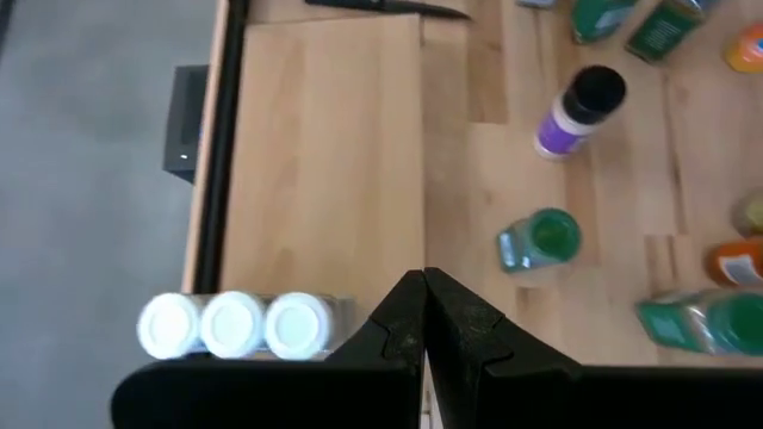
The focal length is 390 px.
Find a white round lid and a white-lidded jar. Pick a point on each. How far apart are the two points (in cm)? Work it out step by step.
White round lid: pixel (298, 317), depth ≈ 25.6 cm
White-lidded jar: pixel (171, 315), depth ≈ 26.5 cm
Difference across the image ≈ 9.1 cm
Depth difference = 26.5 - 25.6 = 0.9 cm
Distance = √(difference across the image² + depth difference²) = √(9.1² + 0.9²) = 9.1 cm
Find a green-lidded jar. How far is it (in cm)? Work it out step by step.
Pixel: (539, 243)
Edge pixels: (533, 213), (544, 265)
Size in the image = √((544 - 533)² + (265 - 213)²) = 53 px
Physical size ≈ 4.2 cm
Depth = focal length · physical size / size in the image = 390 · 4.2 / 53 = 30.9 cm
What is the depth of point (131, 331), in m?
1.253
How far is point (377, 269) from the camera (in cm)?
36.6
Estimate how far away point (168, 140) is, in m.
0.793
